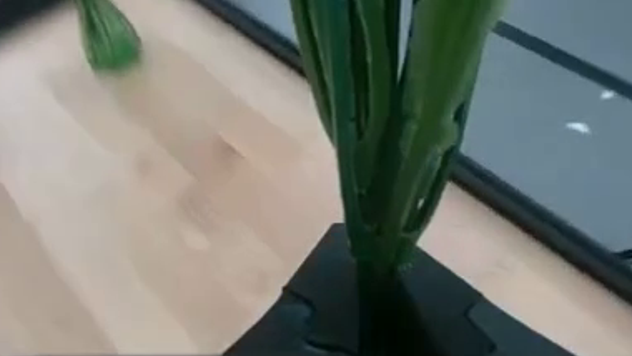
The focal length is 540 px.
nearer the camera, the spot at (562, 90) or the spot at (47, 238):
the spot at (47, 238)
nearer to lens (the spot at (619, 118) / the spot at (85, 315)):
the spot at (85, 315)
the spot at (47, 238) ↔ the spot at (105, 163) distance:
8.9 centimetres
